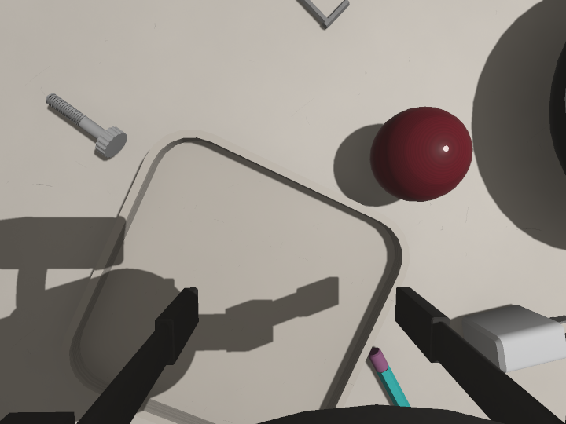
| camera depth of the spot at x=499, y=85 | 21.8 cm |
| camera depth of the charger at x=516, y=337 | 19.0 cm |
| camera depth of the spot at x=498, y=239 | 22.5 cm |
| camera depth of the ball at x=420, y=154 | 16.1 cm |
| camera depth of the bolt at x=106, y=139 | 18.3 cm |
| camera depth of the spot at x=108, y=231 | 20.4 cm |
